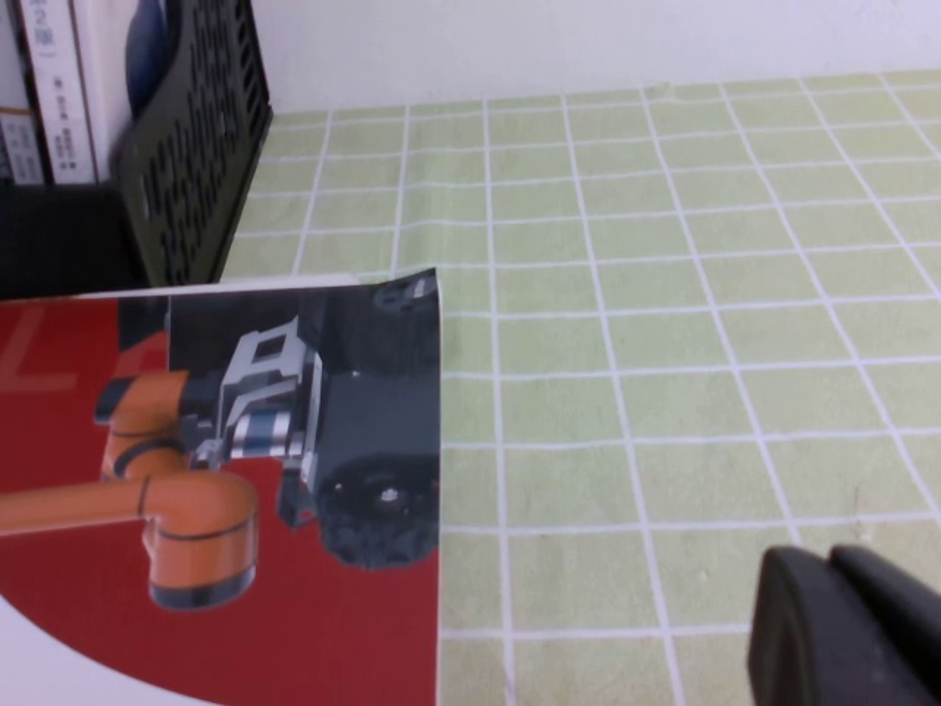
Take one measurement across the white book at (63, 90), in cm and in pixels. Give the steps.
Actual span ~ 1.5 cm
Opposite edges: (36, 95), (81, 87)
Span in pixels = sqrt((81 - 36)**2 + (95 - 87)**2) = 46 px
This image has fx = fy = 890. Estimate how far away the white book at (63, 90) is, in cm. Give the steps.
Depth = focal length * actual span / span in pixels = 890 * 1.5 / 46 = 29.0 cm
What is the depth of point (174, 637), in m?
0.216
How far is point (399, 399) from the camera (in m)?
0.277
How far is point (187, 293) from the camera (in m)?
0.316
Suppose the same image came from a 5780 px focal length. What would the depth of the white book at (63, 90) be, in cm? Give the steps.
Depth = focal length * actual span / span in pixels = 5780 * 1.5 / 46 = 188.5 cm
